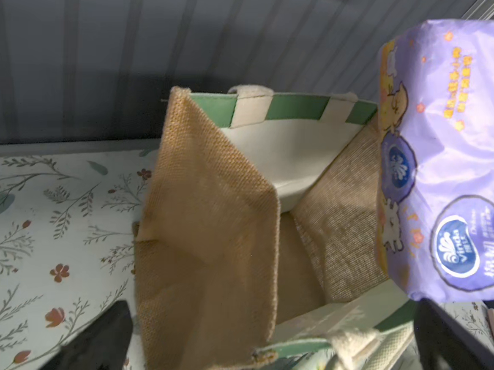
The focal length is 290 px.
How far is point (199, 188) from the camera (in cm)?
23.1
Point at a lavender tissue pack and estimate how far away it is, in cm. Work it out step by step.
Position in the image: (478, 83)
Endpoints: (483, 299), (488, 21)
Span in the image = √((488 - 483)² + (299 - 21)²) = 278 px
Actual span ≈ 12.8 cm
Depth = focal length × actual span / span in the image = 290 × 12.8 / 278 = 13.4 cm
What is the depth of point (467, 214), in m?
0.143
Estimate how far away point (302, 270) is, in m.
0.418
